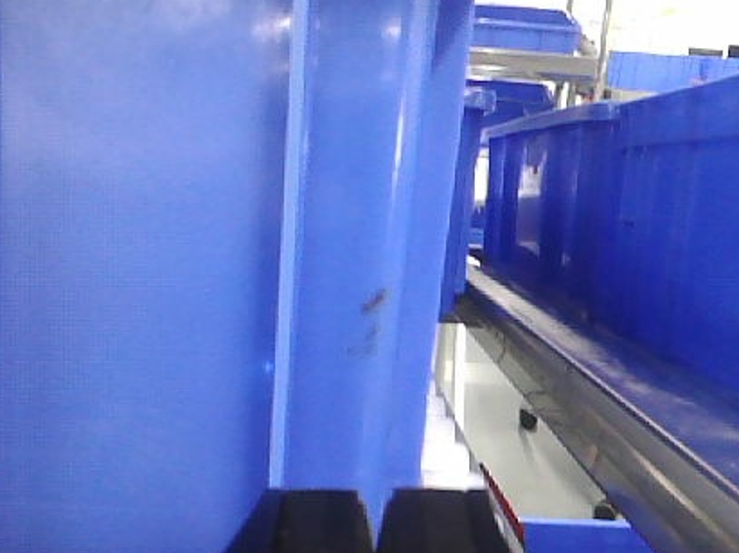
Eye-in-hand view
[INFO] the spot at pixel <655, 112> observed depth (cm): 54
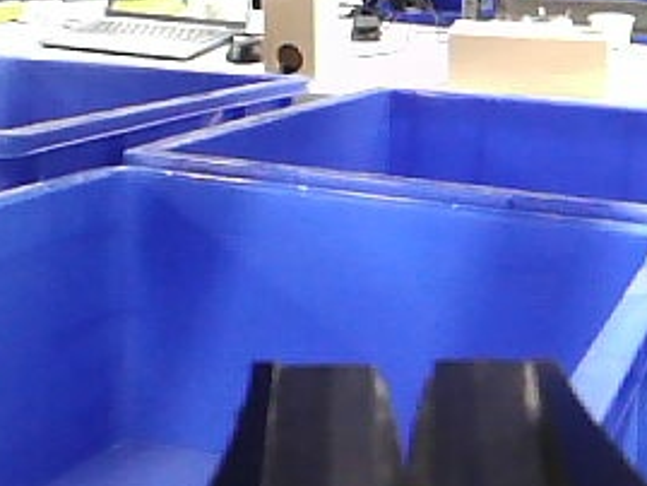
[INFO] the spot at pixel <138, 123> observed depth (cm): 83
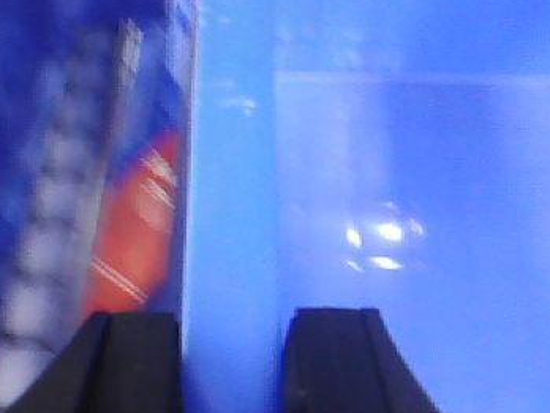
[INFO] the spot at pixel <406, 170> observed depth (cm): 33
